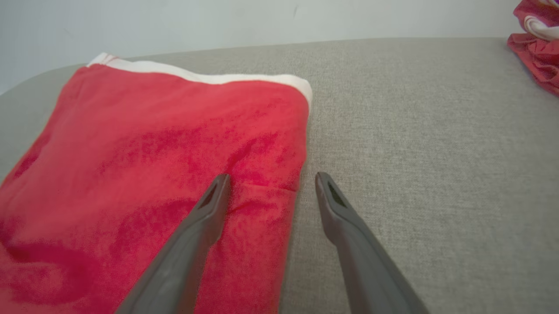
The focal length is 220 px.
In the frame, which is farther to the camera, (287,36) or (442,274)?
(287,36)

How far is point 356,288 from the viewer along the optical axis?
0.210 feet

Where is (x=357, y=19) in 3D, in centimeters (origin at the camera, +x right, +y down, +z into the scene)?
(14.4, -28.6, 39.2)

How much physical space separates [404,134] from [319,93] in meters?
0.08

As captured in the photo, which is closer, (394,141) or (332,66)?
(394,141)

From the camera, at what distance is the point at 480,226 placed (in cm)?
10.5

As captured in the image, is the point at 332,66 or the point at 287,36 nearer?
the point at 332,66

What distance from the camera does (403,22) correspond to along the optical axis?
382 millimetres

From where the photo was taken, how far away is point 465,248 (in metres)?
0.10

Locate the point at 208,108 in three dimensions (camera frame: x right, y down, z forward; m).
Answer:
(-0.039, -0.037, 0.120)

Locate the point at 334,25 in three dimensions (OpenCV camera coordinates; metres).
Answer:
(0.105, -0.283, 0.406)

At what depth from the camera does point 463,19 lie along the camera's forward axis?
0.36 m

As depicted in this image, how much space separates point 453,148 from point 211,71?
236mm

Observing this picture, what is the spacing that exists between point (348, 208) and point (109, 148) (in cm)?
12.3

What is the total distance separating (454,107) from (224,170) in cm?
17.6

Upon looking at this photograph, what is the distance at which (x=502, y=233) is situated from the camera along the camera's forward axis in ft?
0.33

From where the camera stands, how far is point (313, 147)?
0.505 feet

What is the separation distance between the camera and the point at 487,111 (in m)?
0.15

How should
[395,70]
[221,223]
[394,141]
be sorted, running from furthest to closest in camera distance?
1. [395,70]
2. [394,141]
3. [221,223]

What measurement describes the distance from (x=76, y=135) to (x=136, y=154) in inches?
1.52

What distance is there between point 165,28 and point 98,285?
540mm

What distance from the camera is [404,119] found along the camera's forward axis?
0.16 meters

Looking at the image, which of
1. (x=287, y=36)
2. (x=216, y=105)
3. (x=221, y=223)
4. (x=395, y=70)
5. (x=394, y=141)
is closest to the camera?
(x=221, y=223)
